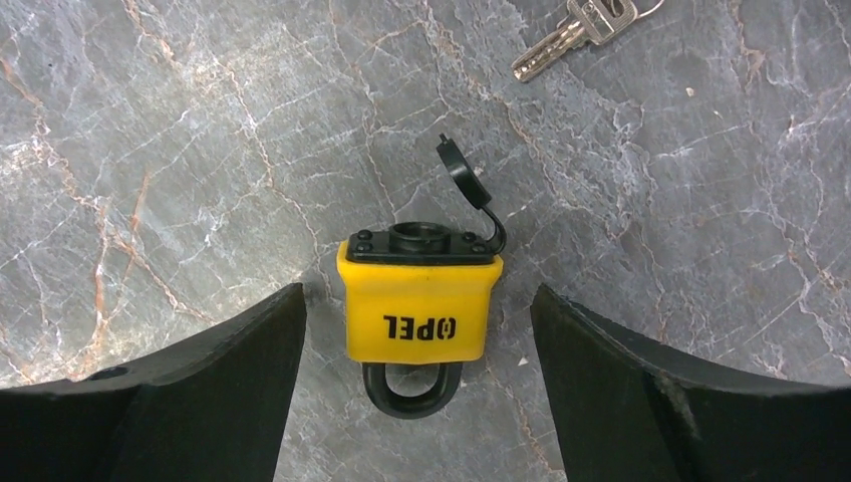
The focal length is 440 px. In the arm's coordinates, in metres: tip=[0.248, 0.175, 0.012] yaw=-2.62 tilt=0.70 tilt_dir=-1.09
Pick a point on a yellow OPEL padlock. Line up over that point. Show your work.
Yellow OPEL padlock: pixel (418, 306)
Where the gripper would land: (418, 291)
Offset right in the picture ≈ -0.001 m
Offset up in the picture ≈ 0.003 m
Picture right, in the arm's axes = (cos(yaw), sin(yaw)) = (cos(-2.62), sin(-2.62)) = (-0.867, -0.498)
Picture up, in the arm's axes = (-sin(yaw), cos(yaw)) = (0.498, -0.867)
Move = offset right × picture right + offset up × picture up = -0.001 × (-0.867, -0.498) + 0.003 × (0.498, -0.867) = (0.002, -0.002) m
New position = tip + move = (0.248, 0.175) + (0.002, -0.002) = (0.250, 0.173) m
Distance to move = √(0.002² + (-0.002)²) = 0.003 m
Lined up before the move (within 0.02 m)? 0.003 < 0.02, so yes
